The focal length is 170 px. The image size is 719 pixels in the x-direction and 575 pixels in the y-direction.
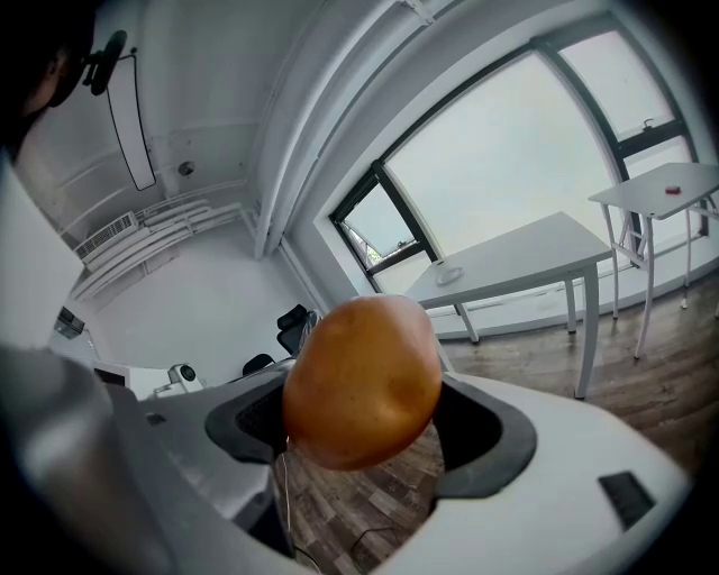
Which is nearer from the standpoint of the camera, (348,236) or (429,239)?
(429,239)

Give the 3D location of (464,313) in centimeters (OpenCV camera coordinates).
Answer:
(78.9, 21.8, 117.8)

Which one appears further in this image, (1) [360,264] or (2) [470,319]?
(1) [360,264]

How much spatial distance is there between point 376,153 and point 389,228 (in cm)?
81.9

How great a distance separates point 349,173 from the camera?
4.399ft

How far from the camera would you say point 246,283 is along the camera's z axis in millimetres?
2186

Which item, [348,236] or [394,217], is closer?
[394,217]

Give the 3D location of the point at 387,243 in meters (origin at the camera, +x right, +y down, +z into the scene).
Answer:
(0.316, -0.523, 2.050)

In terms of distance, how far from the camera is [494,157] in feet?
2.771

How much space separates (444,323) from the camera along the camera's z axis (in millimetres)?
1611

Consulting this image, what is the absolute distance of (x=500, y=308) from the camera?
125.7 centimetres

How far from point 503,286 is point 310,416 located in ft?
2.087

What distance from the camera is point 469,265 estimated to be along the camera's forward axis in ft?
2.463

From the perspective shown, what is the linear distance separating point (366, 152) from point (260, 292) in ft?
7.266

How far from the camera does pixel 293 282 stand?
8.436 ft

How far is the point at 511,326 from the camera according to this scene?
102.7 cm

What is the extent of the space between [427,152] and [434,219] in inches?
22.64

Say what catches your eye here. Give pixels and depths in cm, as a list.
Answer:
- food [362, 381]: 6.6 cm
